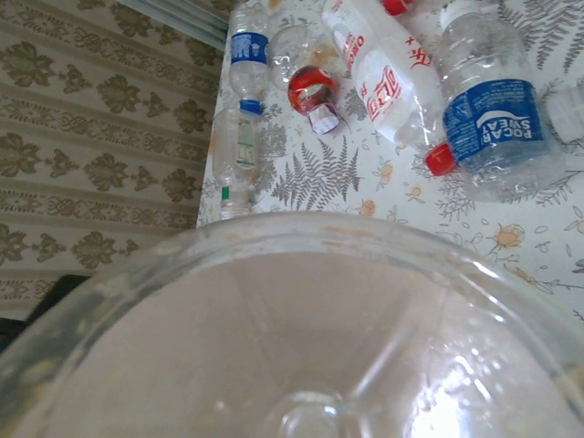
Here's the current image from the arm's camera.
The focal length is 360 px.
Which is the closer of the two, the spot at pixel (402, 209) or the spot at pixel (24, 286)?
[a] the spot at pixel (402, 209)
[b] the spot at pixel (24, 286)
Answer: a
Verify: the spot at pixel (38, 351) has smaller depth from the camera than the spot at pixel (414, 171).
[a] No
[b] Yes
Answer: b
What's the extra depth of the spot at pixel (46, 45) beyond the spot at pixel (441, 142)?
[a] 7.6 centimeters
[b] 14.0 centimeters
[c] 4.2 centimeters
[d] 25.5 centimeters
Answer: d
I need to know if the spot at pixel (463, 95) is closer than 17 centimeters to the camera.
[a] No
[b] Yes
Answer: a
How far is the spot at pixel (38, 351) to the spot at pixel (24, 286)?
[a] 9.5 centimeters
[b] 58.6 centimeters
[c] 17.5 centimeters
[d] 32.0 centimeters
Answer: b
